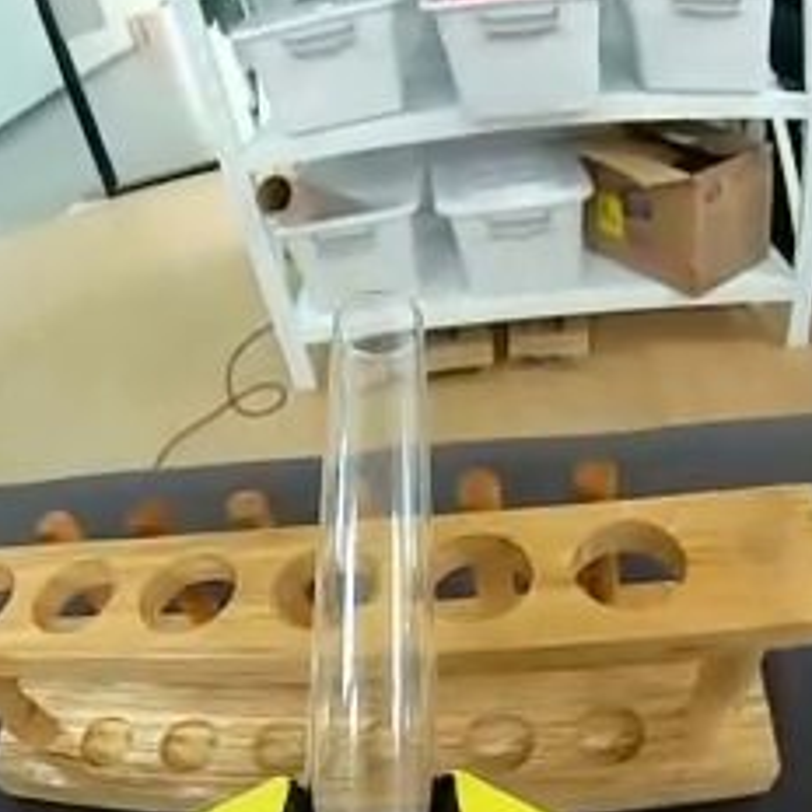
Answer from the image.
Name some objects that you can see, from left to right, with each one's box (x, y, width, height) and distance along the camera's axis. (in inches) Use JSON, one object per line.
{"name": "white metal shelf", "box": [242, 74, 570, 98], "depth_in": 46.2}
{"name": "white plastic storage bin", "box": [273, 154, 151, 154], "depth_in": 55.9}
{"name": "white metal shelf", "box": [294, 242, 504, 101], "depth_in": 58.3}
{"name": "white plastic storage bin", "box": [430, 144, 162, 150], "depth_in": 51.9}
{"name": "brown cardboard box", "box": [578, 126, 196, 168], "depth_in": 48.2}

